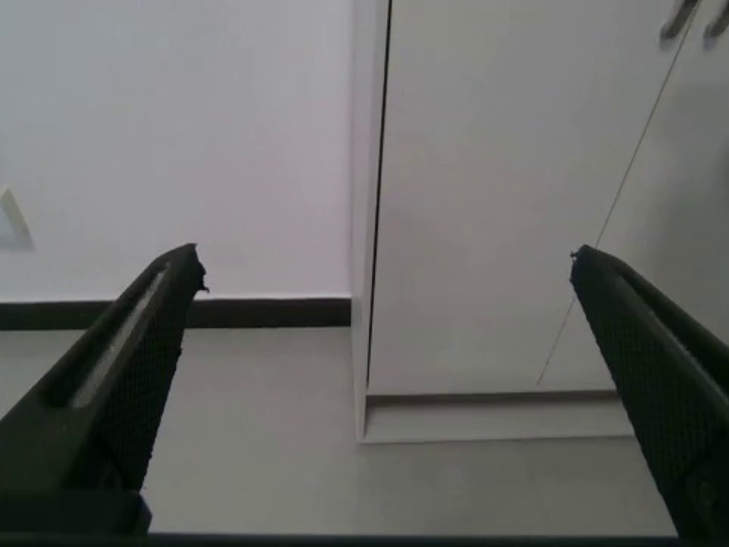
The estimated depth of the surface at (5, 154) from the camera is 74.0 cm.
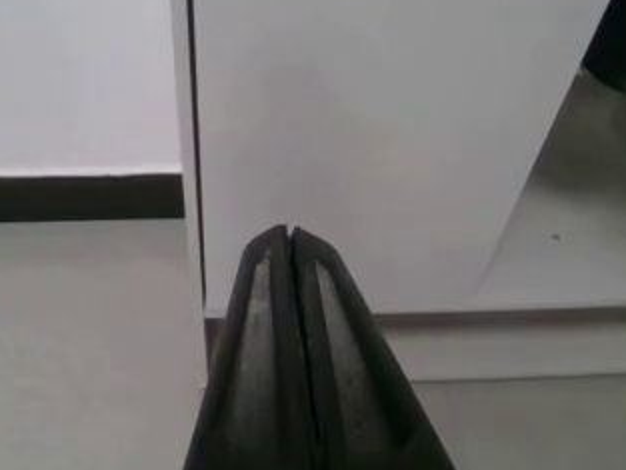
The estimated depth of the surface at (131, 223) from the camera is 85.3 cm.
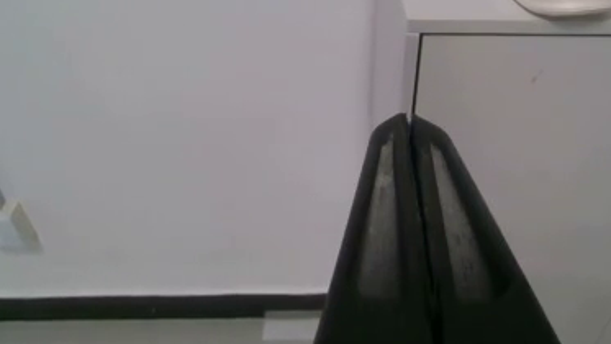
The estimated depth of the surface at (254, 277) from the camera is 102.2 cm.
